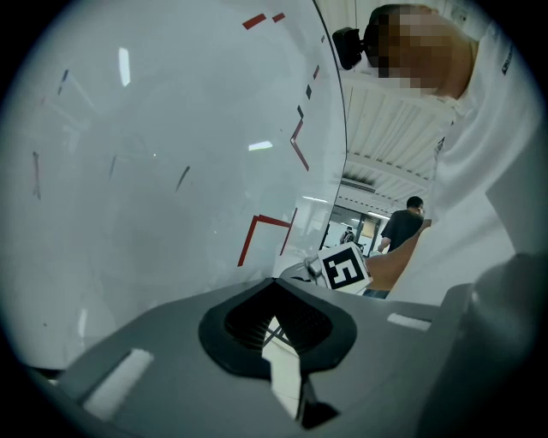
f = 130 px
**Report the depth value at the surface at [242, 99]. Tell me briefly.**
Estimated at 106 millimeters.

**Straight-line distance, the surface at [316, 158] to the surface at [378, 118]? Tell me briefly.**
Estimated: 2140 millimeters.

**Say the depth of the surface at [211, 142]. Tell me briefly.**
Maybe 100 millimeters.

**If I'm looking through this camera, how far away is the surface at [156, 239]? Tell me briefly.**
The camera is 83 millimeters from the surface at [156, 239].

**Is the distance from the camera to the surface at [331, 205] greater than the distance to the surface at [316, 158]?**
Yep.

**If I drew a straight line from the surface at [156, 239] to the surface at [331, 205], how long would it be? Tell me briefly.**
Straight line: 855 millimeters.

